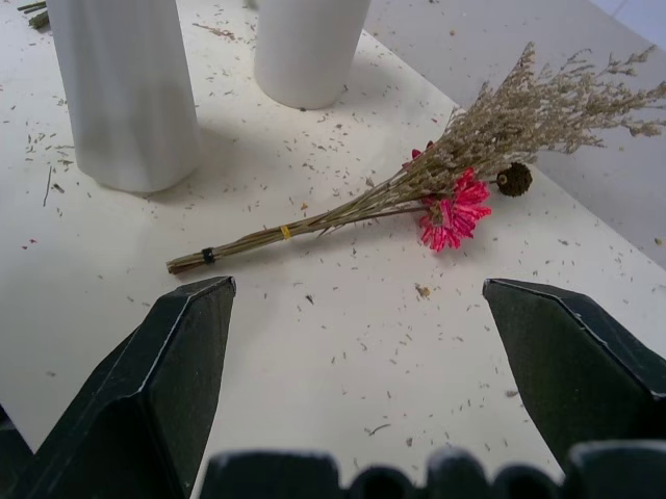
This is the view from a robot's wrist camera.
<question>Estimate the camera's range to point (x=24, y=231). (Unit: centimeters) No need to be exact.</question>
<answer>23 centimeters.</answer>
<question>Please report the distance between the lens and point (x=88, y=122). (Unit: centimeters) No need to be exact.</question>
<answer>21 centimeters.</answer>
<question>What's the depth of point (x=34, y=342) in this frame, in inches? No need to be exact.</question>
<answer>8 inches.</answer>
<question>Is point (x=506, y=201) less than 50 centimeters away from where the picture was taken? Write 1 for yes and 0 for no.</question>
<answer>1</answer>
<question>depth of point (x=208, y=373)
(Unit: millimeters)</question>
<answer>83 millimeters.</answer>
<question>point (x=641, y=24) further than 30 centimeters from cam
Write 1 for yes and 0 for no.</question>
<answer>1</answer>
